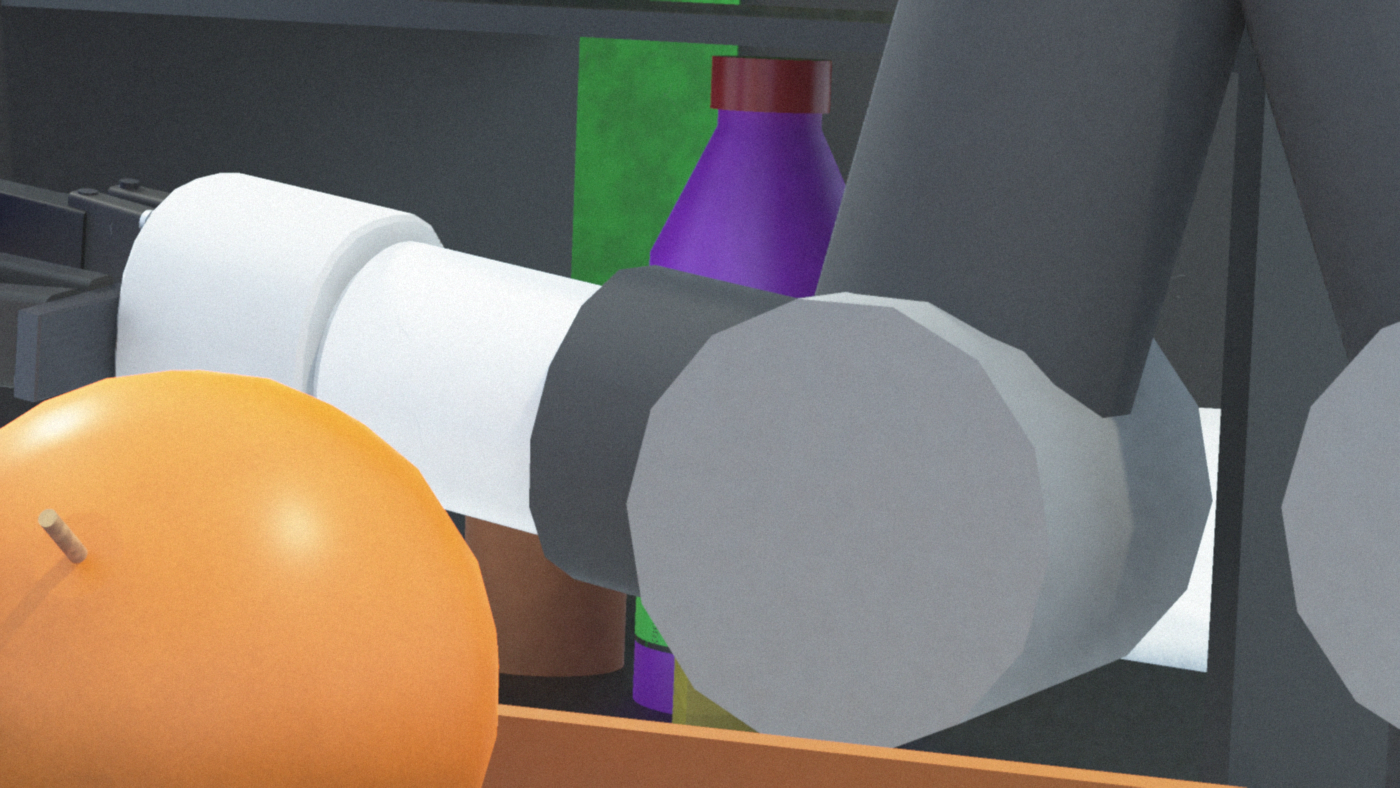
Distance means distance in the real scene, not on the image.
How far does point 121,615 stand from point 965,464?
24.6 cm

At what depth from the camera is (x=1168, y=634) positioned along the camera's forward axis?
119.7cm

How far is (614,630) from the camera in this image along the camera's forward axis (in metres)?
1.059

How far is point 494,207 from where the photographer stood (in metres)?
1.193

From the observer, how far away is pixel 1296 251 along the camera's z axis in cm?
82.5

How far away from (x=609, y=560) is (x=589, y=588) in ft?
0.893

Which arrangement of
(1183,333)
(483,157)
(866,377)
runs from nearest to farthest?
(866,377), (483,157), (1183,333)

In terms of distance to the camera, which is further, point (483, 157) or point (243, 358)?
point (483, 157)

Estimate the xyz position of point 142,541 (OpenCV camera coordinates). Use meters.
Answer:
(-0.070, 0.018, 0.506)

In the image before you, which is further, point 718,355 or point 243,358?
point 243,358

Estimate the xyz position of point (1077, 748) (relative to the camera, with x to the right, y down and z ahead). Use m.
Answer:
(0.091, 0.086, 0.980)

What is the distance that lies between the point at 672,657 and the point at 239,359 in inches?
8.73

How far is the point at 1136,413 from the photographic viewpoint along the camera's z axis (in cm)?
76.3

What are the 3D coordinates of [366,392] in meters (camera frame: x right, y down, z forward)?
(-0.066, 0.000, 0.800)

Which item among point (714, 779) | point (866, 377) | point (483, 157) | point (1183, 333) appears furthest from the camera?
point (1183, 333)

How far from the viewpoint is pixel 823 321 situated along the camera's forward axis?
0.727m

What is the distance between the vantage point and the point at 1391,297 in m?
0.715

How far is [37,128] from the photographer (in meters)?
1.045

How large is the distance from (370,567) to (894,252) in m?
0.245

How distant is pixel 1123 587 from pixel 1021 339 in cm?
5.6

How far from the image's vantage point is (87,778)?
0.500 m

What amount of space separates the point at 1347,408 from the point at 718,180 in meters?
0.318

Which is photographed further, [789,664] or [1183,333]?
[1183,333]
